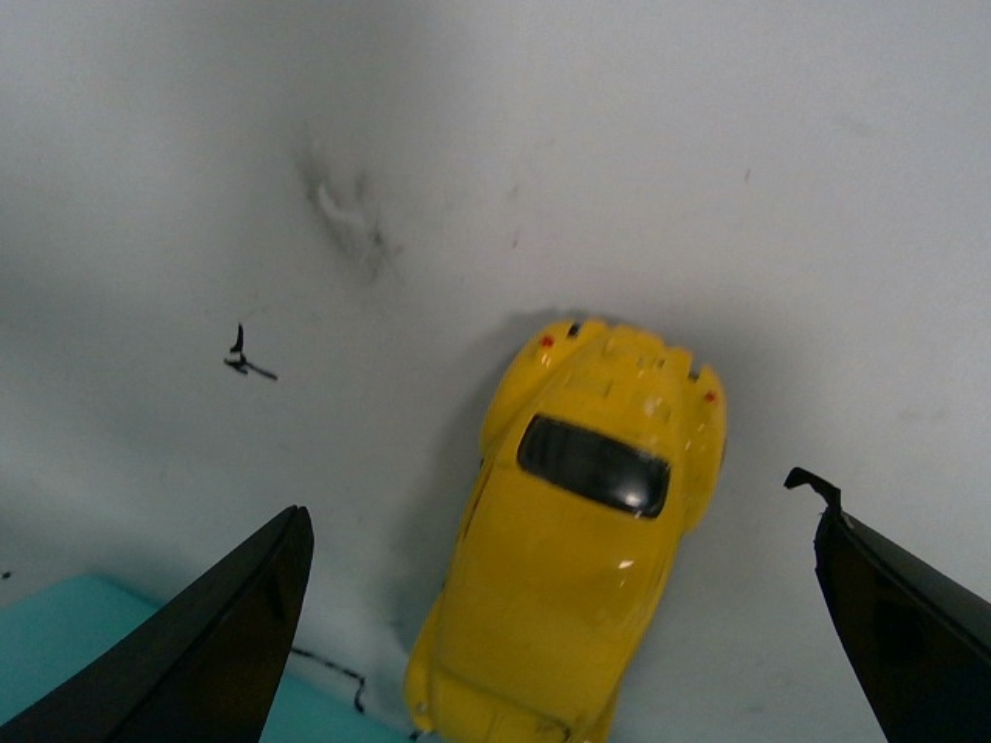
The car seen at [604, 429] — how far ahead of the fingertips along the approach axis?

10 millimetres

